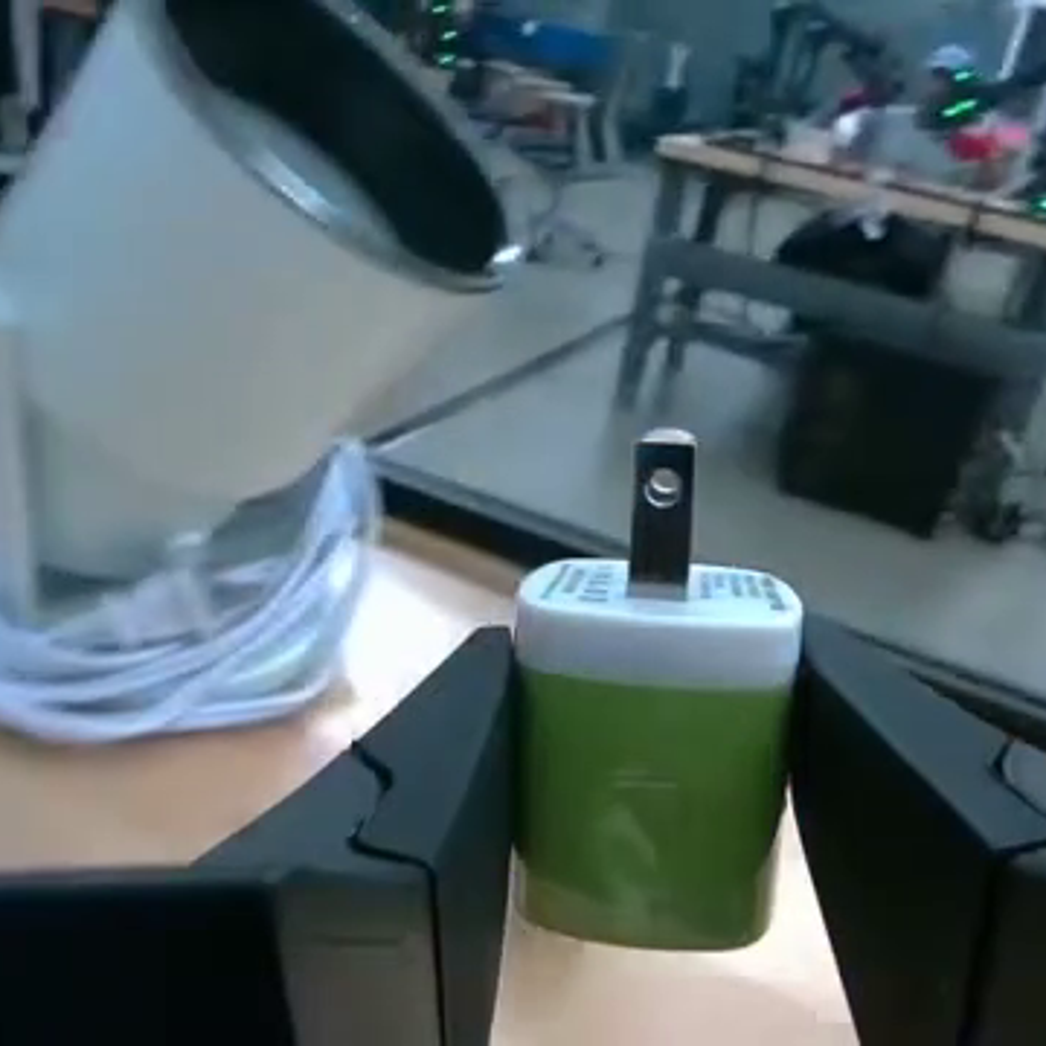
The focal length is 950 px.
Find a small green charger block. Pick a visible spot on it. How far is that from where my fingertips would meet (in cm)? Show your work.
Where the fingertips would meet: pixel (671, 675), depth ≈ 10.9 cm
Small green charger block: pixel (658, 672), depth ≈ 9.1 cm
Ahead = object depth − fingertip depth = 9.1 − 10.9 = -1.8 cm
Right of the fingertips ≈ -0.3 cm
Down from the fingertips ≈ -0.3 cm
Straight-line distance = √(ahead² + right² + down²) = √((-1.8)² + (-0.3)² + (-0.3)²) = 1.8 cm
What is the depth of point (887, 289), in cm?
273.7
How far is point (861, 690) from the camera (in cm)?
8.5
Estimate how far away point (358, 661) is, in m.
0.316
